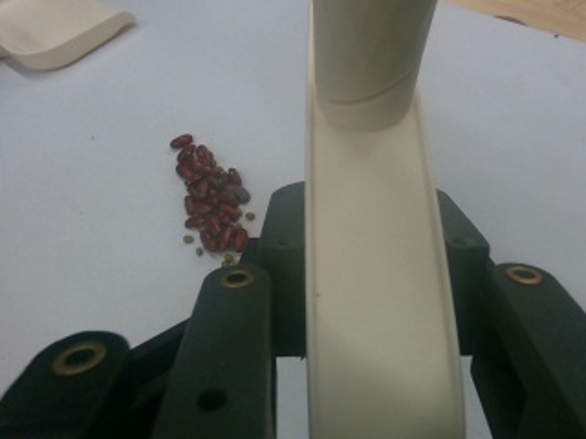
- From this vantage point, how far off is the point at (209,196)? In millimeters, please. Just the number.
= 254
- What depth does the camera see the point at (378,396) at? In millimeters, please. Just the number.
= 65
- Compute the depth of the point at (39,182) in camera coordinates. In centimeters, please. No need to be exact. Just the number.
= 29
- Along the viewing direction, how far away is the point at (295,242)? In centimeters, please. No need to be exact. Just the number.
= 8
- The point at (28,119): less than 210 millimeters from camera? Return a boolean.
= false
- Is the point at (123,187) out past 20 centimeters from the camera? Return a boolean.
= true
